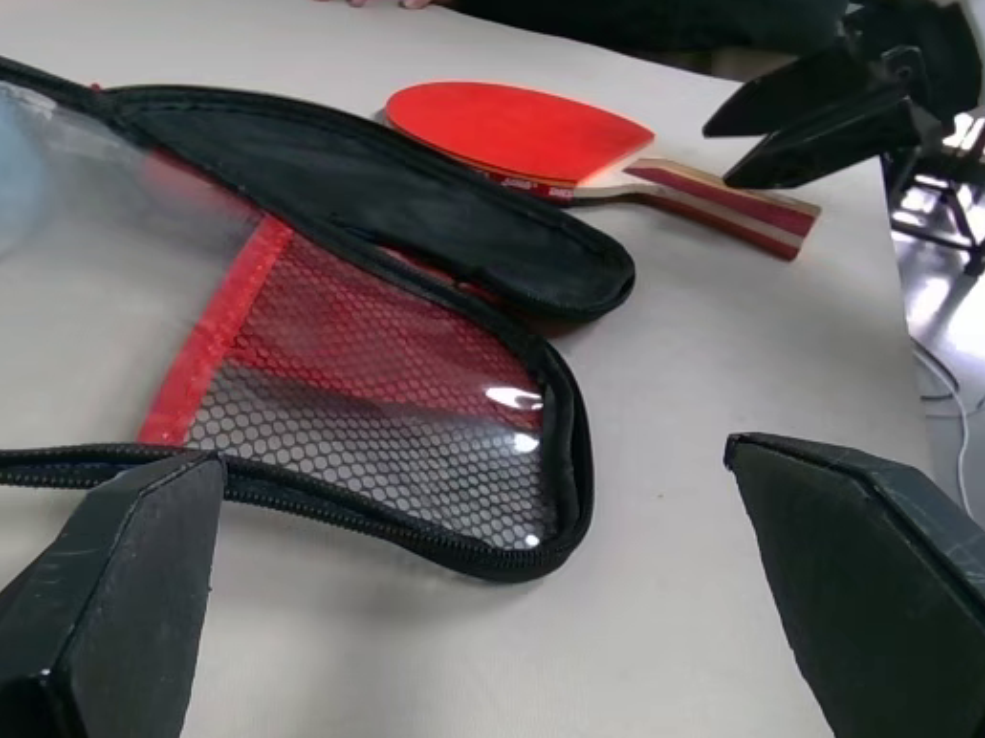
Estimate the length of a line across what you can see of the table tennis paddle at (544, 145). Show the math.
True size: about 23.3 cm
Edges: (390, 99), (812, 226)
Apparent size = sqrt((812 - 390)^2 + (226 - 99)^2) = 441 px
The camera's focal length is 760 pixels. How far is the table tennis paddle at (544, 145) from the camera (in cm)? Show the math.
Depth = focal length * true size / apparent size = 760 * 23.3 / 441 = 40.2 cm
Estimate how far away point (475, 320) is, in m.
0.25
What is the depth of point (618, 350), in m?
0.26
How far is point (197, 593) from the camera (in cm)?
9.3
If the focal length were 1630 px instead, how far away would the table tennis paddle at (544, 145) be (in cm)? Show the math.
Depth = focal length * true size / apparent size = 1630 * 23.3 / 441 = 86.1 cm
